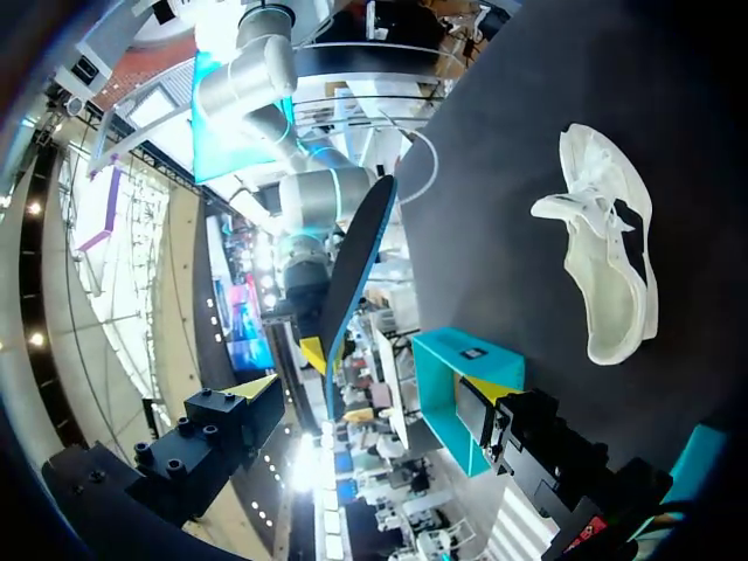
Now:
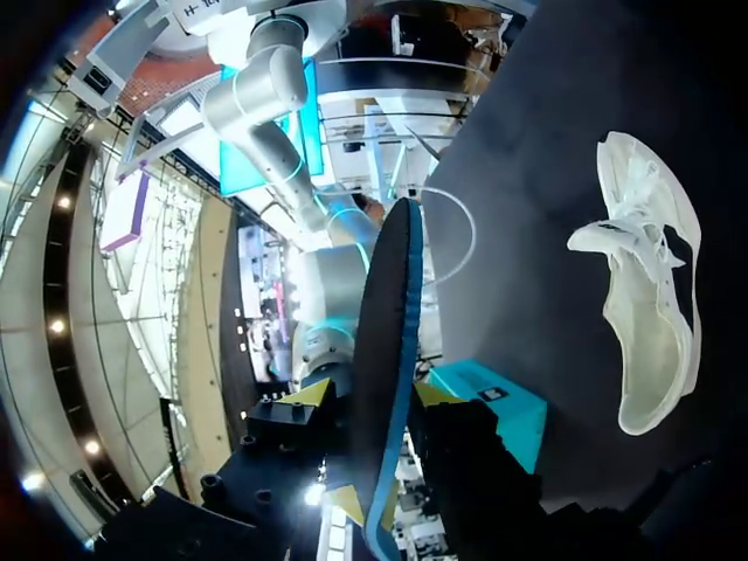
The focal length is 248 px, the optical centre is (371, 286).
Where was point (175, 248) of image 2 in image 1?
[145, 243]
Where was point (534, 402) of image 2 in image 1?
[512, 358]
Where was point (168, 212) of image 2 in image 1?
[136, 206]
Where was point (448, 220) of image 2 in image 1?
[421, 198]
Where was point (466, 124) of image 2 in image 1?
[442, 110]
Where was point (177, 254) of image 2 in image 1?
[146, 249]
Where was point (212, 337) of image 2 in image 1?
[187, 330]
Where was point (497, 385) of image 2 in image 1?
[476, 346]
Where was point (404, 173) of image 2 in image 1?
[373, 154]
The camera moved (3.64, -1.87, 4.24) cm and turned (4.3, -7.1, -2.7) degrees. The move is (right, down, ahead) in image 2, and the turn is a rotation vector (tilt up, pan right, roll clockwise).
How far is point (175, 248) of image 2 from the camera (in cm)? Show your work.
In image 1: (145, 243)
Lens distortion: too large to triangulate
Estimated depth ≈ 415.4 cm
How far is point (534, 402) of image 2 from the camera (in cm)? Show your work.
In image 1: (512, 358)
Lens distortion: too large to triangulate
Estimated depth ≈ 35.0 cm
